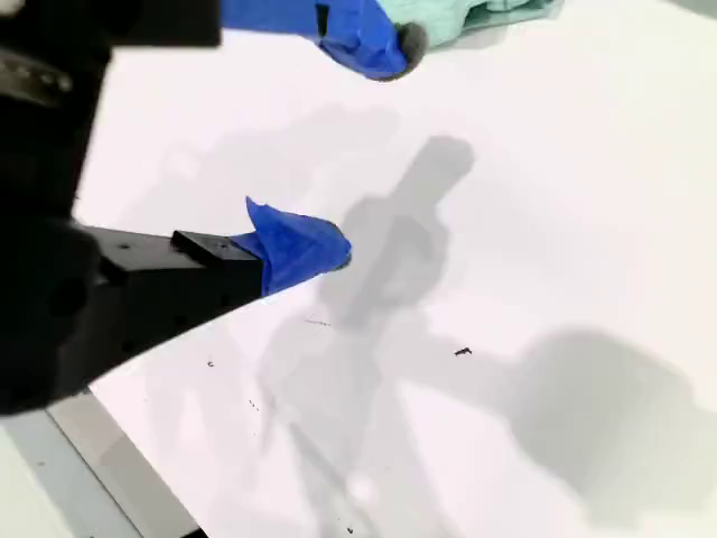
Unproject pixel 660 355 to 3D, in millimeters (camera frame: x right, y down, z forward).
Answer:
(72, 20, 106)

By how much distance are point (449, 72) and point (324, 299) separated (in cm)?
8.0

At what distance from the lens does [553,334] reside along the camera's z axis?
0.117 meters

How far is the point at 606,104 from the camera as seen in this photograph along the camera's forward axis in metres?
0.105

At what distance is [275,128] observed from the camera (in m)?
0.153

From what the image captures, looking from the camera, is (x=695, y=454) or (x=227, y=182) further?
(x=227, y=182)

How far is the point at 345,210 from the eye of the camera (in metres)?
0.143

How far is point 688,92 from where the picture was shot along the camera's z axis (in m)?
0.097

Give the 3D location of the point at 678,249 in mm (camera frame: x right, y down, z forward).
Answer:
(74, -6, 102)

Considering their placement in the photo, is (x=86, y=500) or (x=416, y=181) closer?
(x=416, y=181)

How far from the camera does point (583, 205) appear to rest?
0.110 m

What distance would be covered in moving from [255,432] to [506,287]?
0.113m

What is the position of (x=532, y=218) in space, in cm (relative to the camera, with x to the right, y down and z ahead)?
(4.5, -1.5, 11.6)

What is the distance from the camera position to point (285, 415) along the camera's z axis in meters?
0.165

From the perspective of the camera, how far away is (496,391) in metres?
0.125

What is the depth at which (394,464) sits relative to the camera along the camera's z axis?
14.3 centimetres

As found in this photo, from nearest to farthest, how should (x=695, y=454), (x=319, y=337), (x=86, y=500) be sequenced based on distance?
1. (x=695, y=454)
2. (x=319, y=337)
3. (x=86, y=500)

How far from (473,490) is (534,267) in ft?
0.224

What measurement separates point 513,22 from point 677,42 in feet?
0.122

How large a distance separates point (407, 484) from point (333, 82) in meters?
0.131

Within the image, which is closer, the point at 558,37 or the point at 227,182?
the point at 558,37

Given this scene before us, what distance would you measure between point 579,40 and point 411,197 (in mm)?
57

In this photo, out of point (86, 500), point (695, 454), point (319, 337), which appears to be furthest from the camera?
point (86, 500)
